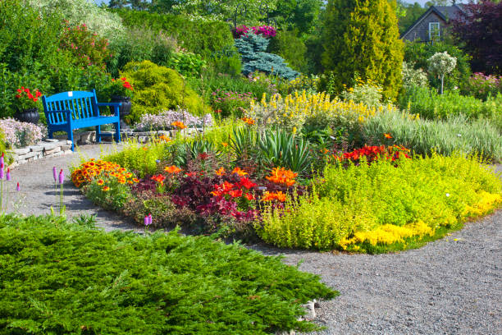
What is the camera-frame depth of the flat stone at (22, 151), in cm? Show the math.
Opposite edges: (13, 152), (29, 149)
Real size across the line of sight ≈ 26.7 cm
Apparent size = √((29 − 13)² + (152 − 149)²) = 16 px
Focal length ≈ 500 px
Distance from the camera = focal length × real size / apparent size = 500 × 26.7 / 16 = 834.4 cm
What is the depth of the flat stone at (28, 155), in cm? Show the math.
Opposite edges: (19, 157), (37, 152)
Real size across the line of sight ≈ 32.2 cm
Apparent size = √((37 − 19)² + (157 − 152)²) = 19 px
Distance from the camera = focal length × real size / apparent size = 500 × 32.2 / 19 = 847.4 cm
